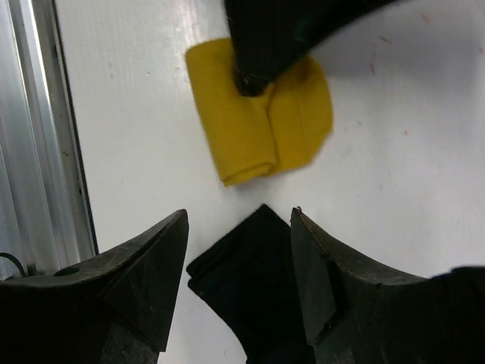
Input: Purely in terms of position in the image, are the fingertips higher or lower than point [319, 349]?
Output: The fingertips are higher in the image.
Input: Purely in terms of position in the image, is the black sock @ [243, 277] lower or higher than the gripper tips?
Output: In the image, the black sock @ [243, 277] appears lower than the gripper tips.
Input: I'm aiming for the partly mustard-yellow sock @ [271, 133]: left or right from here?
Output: I'd say right.
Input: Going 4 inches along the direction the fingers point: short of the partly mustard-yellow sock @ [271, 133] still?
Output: No
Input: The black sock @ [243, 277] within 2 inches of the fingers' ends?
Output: No
